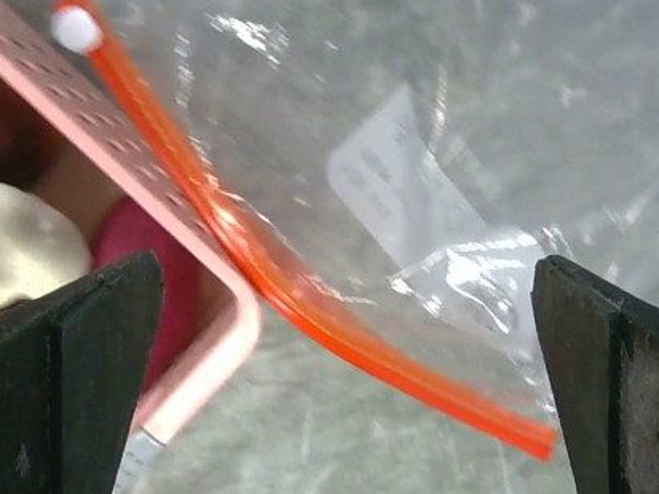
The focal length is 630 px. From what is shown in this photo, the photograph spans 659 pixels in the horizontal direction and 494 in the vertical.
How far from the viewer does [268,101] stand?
28.5 centimetres

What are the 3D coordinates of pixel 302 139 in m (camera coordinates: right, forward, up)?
(-0.012, 0.288, 0.050)

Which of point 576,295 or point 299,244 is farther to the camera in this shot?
point 299,244

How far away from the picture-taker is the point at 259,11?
277mm

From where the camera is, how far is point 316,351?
0.309 metres

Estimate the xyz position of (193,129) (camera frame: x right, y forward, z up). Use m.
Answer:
(-0.062, 0.291, 0.055)

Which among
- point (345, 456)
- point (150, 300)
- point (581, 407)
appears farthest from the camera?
point (345, 456)

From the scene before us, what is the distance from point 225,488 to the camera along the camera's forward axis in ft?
1.077

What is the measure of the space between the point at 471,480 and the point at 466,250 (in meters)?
0.116

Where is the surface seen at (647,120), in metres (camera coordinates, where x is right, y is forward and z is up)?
(0.144, 0.272, 0.057)

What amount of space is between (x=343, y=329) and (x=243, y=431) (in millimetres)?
120

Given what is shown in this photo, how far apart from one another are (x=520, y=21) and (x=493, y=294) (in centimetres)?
12.6

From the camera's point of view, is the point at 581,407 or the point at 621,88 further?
the point at 621,88

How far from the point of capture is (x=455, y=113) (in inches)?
10.98

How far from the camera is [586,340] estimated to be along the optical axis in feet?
0.372

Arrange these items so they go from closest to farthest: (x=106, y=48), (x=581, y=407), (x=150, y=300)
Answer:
(x=581, y=407)
(x=150, y=300)
(x=106, y=48)

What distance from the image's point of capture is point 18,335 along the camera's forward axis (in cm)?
9.7

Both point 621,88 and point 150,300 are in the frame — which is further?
point 621,88

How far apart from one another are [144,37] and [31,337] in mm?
219

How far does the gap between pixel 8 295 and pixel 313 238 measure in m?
0.131

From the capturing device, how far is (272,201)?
0.295 meters

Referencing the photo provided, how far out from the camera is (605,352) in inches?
4.12

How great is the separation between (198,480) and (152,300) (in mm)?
210
